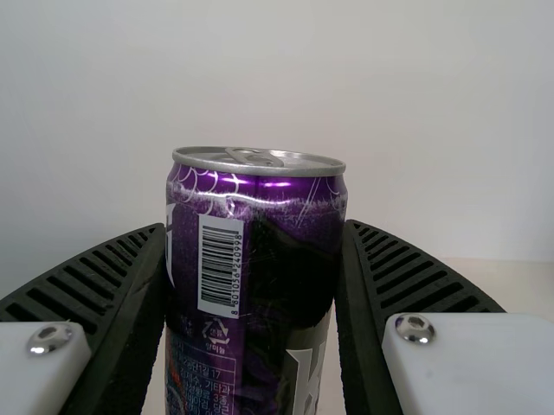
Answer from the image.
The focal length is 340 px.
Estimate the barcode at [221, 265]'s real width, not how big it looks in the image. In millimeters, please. 12 mm
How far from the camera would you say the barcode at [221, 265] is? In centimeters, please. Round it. 9 cm
